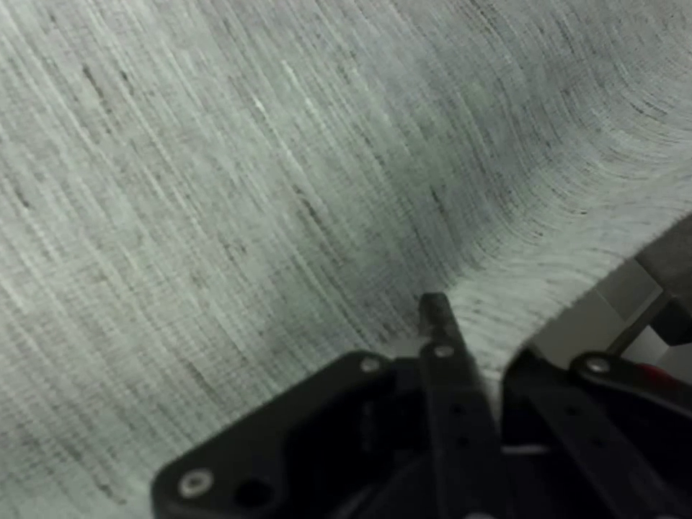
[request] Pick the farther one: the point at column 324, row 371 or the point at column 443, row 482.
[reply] The point at column 324, row 371
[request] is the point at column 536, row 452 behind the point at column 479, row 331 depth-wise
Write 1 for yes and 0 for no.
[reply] 0
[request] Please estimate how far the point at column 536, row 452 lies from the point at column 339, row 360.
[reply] About 4.6 cm
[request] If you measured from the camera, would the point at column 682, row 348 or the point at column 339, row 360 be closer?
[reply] The point at column 339, row 360
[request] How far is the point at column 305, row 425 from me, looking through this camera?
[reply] About 10.0 cm
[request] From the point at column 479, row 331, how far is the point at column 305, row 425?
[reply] About 6.1 cm
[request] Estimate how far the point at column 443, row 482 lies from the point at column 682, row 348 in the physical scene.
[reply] About 164.2 cm
